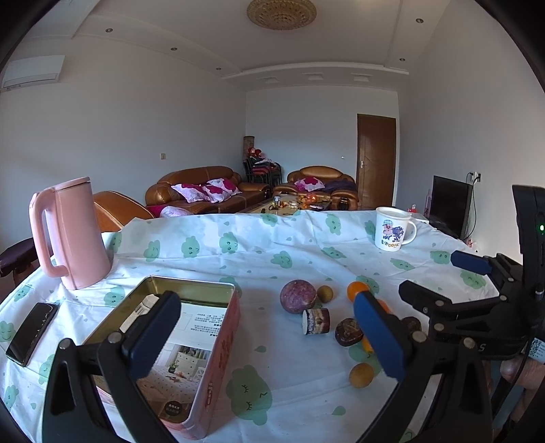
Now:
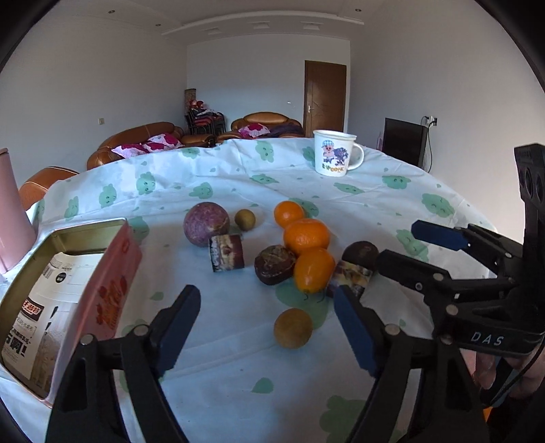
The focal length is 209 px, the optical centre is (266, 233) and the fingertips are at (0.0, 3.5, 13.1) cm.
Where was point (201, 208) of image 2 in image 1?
[298, 286]
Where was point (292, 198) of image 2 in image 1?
[359, 276]
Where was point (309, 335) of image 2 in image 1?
[371, 380]
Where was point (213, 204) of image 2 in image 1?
[306, 283]
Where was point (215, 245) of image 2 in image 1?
[311, 317]
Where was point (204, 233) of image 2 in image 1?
[299, 305]
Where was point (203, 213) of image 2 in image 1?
[300, 290]
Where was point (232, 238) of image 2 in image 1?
[323, 312]
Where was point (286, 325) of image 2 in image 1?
[359, 373]
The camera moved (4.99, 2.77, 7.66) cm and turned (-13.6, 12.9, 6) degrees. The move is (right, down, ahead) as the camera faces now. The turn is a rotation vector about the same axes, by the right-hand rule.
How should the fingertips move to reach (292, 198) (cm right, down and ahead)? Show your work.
Match in image 1: (359, 276)
Lens distortion: too large to triangulate
Depth by eye ~ 30.3 cm
Right of the camera = (x - centre x) * depth / focal length = (292 - 266) * 30.3 / 209 = 3.8 cm
Down from the camera = (y - centre y) * depth / focal length = (198 - 233) * 30.3 / 209 = -5.1 cm
From the fingertips = (right, down, depth) - fingertips = (3.8, -5.1, 30.3) - (0.0, 3.5, 13.1) = (3.8, -8.6, 17.2) cm
Would the fingertips close on that exact spot? no
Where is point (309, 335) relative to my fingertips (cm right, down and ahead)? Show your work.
Match in image 1: (371, 380)
Lens distortion: too large to triangulate
Depth by eye ~ 12.4 cm
Right of the camera ~ 2.9 cm
Down from the camera ~ 6.8 cm
From the fingertips = (right, down, depth) - fingertips = (2.9, 6.8, 12.4) - (0.0, 3.5, 13.1) = (2.9, 3.3, -0.7) cm
Would the fingertips close on that exact spot? no
